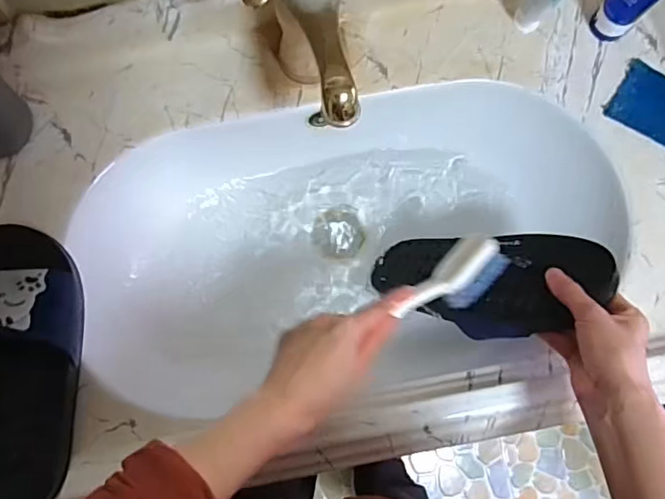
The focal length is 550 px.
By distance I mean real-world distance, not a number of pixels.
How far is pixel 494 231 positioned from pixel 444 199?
71mm

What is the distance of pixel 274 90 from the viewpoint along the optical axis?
57.7 centimetres

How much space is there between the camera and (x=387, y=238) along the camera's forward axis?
0.649 meters

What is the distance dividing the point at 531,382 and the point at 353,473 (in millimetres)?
822

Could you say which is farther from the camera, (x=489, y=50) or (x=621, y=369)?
(x=489, y=50)

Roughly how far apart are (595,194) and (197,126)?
42.5 centimetres

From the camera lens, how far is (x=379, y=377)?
64.4 centimetres

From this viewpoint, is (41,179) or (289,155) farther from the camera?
(289,155)

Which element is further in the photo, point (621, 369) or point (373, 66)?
point (373, 66)

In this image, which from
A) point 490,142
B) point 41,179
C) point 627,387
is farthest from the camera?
point 490,142

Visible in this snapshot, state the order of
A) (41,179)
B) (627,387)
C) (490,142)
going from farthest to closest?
(490,142) > (41,179) > (627,387)

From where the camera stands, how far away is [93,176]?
1.829 ft

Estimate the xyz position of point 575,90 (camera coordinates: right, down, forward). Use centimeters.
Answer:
(25.6, -16.7, 57.8)

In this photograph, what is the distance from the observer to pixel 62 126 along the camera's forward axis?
56.2 cm

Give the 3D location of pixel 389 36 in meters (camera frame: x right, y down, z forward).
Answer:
(0.061, -0.228, 0.588)

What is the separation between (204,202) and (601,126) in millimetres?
443

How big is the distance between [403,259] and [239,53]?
28.6 centimetres

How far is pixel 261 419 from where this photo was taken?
0.404 meters

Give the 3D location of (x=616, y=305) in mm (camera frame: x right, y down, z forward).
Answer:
(244, 48, 473)

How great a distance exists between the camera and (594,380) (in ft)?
1.388

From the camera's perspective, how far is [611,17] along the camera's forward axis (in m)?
0.551

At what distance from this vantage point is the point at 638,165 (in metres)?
0.559

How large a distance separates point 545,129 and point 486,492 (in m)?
0.965
